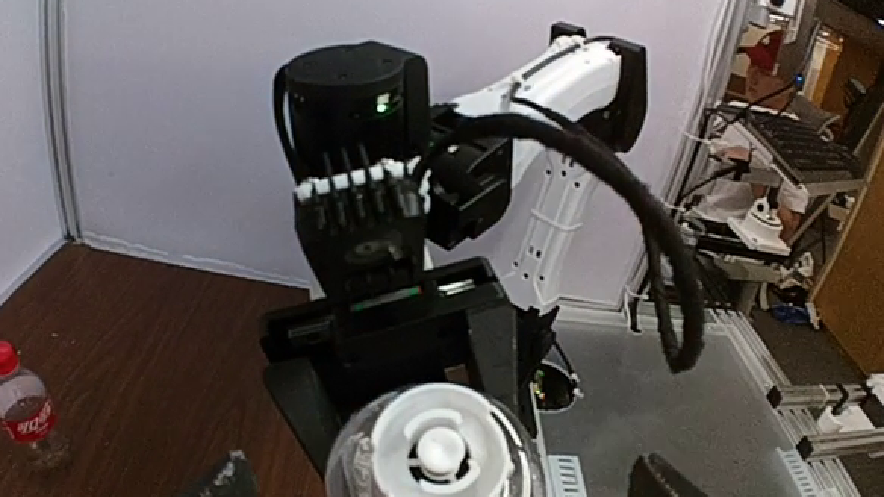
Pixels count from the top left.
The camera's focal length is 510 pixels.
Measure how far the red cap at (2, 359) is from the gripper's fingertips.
450 millimeters, roughly.
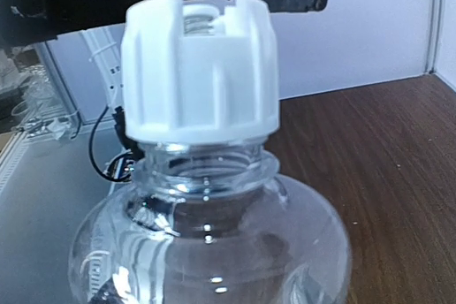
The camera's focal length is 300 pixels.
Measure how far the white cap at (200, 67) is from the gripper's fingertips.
76 millimeters, roughly.
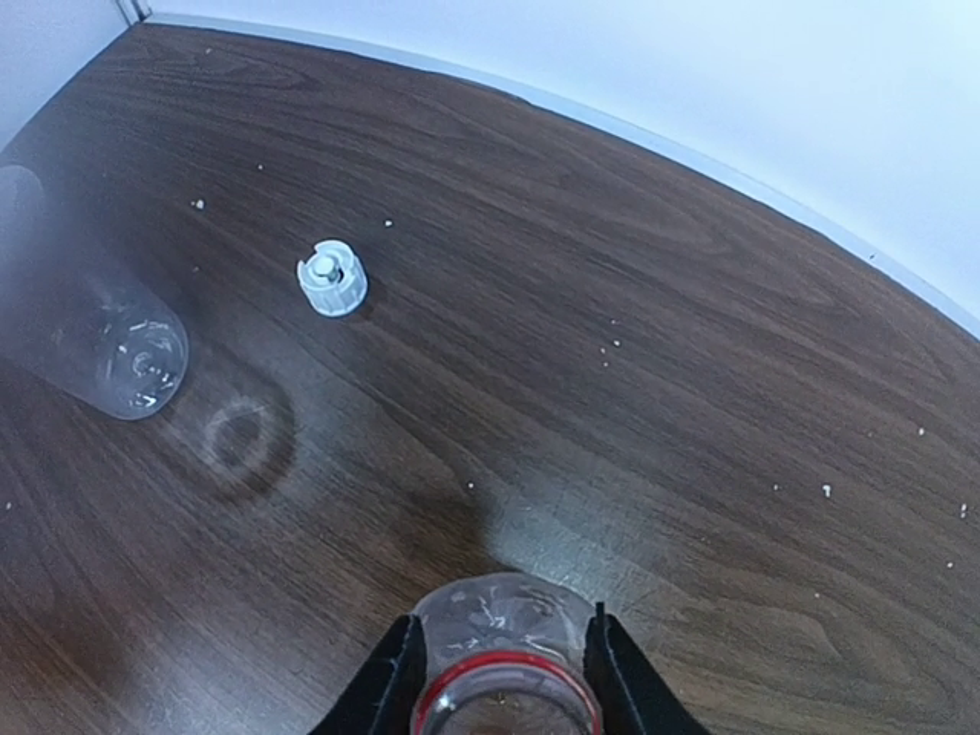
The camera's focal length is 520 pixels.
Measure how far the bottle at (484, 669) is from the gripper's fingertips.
9 millimeters, roughly.
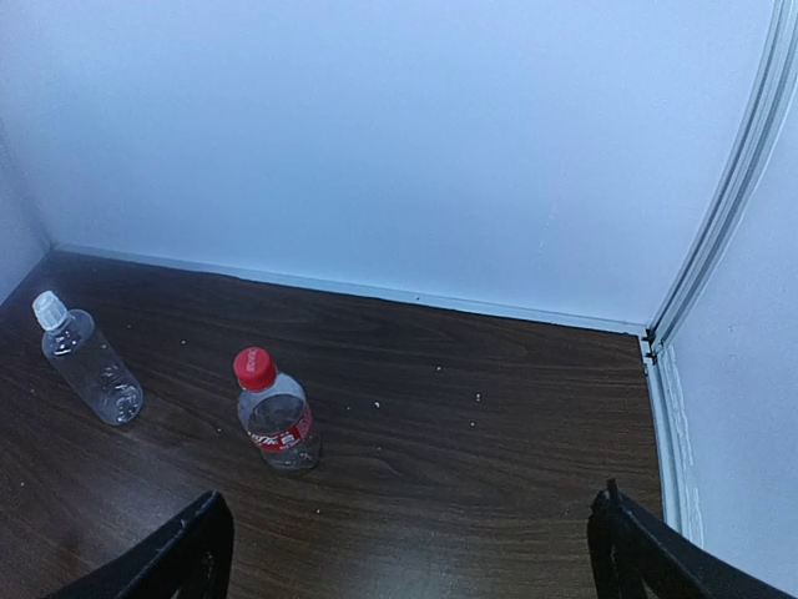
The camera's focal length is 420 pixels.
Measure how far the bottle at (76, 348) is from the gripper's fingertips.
415 millimeters, roughly.
